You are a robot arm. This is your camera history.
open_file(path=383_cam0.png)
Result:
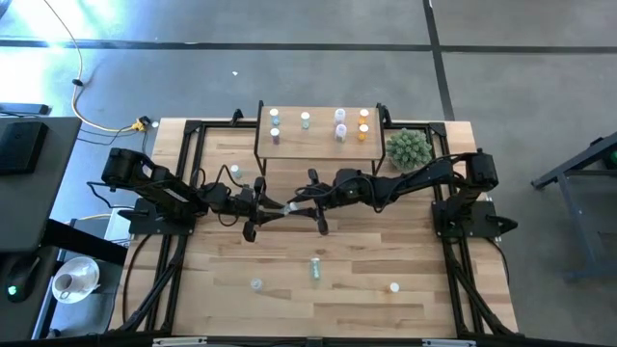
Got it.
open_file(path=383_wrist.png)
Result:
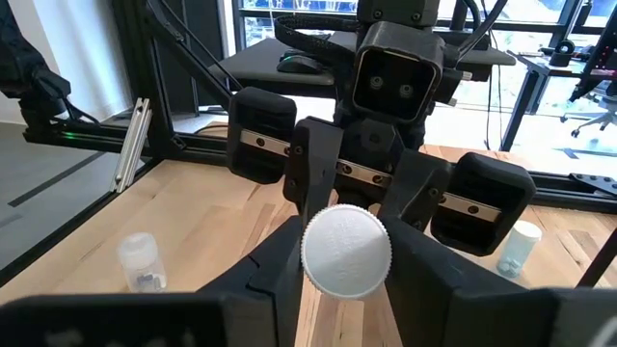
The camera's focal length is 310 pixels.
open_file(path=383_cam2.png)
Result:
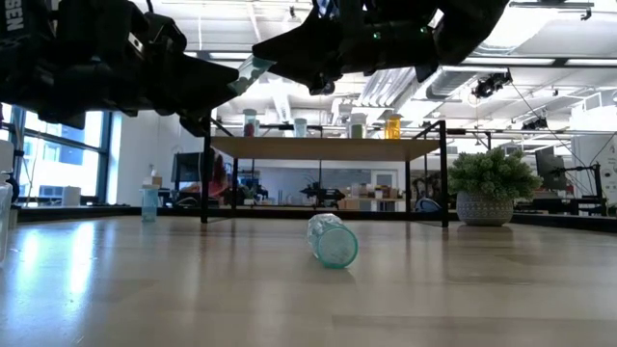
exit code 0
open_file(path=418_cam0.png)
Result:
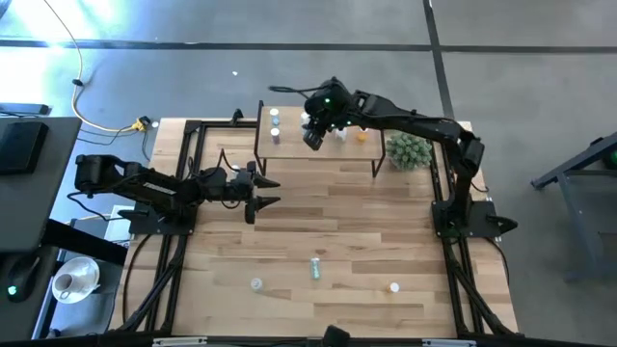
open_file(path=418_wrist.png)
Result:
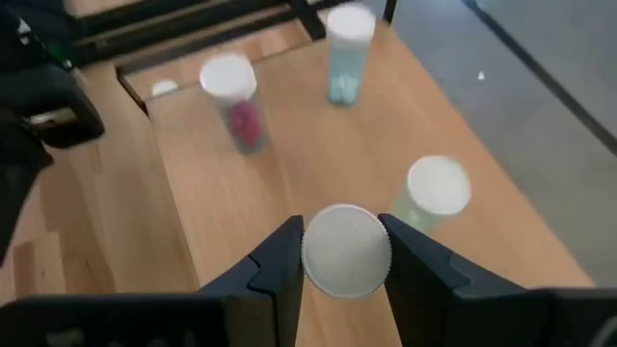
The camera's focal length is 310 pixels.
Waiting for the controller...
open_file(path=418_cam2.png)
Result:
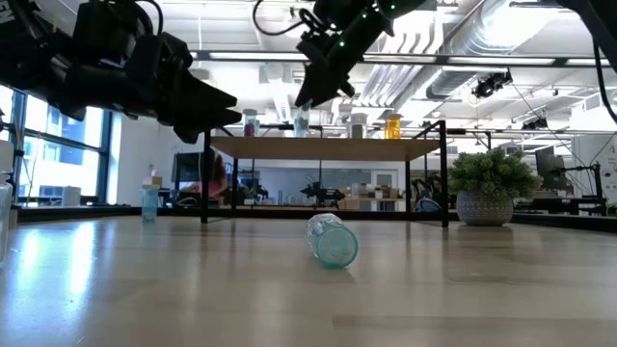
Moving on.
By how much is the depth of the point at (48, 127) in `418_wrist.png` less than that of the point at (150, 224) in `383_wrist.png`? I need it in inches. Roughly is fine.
8 inches
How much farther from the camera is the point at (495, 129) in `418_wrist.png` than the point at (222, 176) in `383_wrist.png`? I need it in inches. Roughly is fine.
33 inches
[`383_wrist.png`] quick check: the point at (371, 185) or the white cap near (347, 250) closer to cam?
The white cap near (347, 250)
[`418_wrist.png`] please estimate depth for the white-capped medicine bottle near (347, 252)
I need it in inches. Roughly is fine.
Roughly 3 inches
